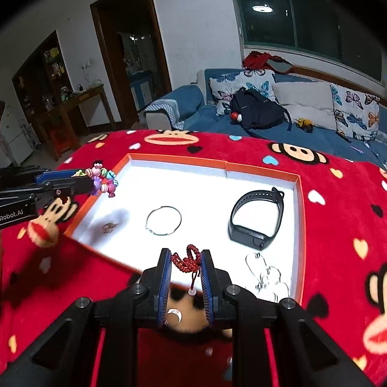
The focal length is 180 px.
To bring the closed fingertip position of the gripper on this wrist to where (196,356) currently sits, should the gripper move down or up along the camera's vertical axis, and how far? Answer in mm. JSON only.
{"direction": "down", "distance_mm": 107}

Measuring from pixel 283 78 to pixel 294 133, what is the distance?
0.61 meters

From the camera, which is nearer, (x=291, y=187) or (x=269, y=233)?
(x=269, y=233)

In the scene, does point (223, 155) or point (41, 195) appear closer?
point (41, 195)

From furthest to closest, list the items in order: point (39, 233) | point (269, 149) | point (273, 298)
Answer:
1. point (269, 149)
2. point (39, 233)
3. point (273, 298)

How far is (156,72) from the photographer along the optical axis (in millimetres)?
3079

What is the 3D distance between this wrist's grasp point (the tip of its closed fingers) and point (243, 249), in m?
0.10

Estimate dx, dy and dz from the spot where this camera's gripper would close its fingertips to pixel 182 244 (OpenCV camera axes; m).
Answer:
(-0.007, 0.017, 0.087)

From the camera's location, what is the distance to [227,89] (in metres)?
1.38

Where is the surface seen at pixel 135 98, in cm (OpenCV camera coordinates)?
(-95.0, -162.8, 267.0)

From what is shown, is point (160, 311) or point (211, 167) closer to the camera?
point (160, 311)

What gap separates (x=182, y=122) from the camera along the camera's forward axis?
131.3 centimetres

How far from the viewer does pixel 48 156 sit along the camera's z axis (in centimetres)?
243.0

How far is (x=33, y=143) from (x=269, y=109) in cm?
476.1

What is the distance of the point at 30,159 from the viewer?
2.68 meters

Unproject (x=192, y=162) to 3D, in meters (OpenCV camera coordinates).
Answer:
(-0.002, -0.050, 0.295)

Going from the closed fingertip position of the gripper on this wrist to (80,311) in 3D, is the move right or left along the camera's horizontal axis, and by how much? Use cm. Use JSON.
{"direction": "left", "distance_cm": 3.8}

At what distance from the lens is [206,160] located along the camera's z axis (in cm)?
28.5

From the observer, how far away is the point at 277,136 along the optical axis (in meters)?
1.06

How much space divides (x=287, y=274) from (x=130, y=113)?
273.0 centimetres

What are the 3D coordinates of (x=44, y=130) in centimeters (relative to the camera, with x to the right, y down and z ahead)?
(-209.7, -95.2, 184.7)

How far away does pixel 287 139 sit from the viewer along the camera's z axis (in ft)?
3.35

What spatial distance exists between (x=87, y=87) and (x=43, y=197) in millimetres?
2804

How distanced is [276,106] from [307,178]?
1.16 metres

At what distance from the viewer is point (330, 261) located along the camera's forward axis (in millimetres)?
168

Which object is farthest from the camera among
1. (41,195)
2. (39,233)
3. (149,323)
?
(39,233)

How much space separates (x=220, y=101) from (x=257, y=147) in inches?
50.61
